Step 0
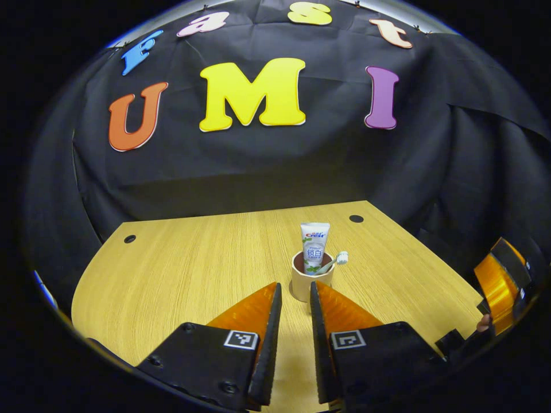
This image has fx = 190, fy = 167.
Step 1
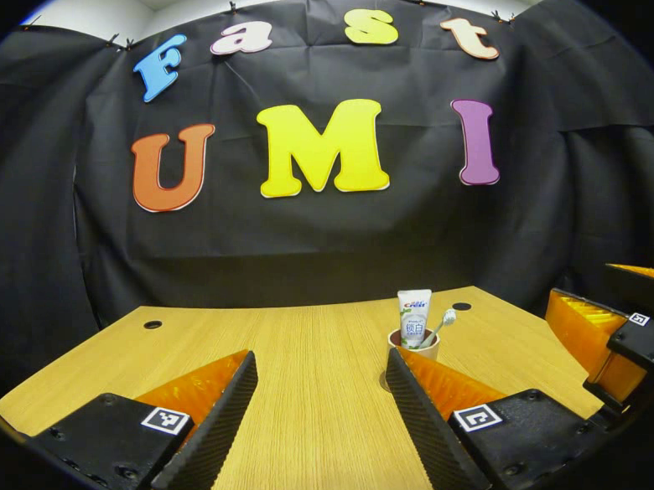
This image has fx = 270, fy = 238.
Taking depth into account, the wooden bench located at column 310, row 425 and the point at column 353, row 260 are 42.5 cm apart.
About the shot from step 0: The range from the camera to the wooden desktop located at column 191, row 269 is 39.2 cm.
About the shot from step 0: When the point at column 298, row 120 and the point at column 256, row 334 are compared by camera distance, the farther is the point at column 298, row 120.
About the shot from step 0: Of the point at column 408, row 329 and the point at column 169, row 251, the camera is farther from the point at column 169, row 251.
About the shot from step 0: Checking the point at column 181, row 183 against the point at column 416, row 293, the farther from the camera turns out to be the point at column 181, row 183.
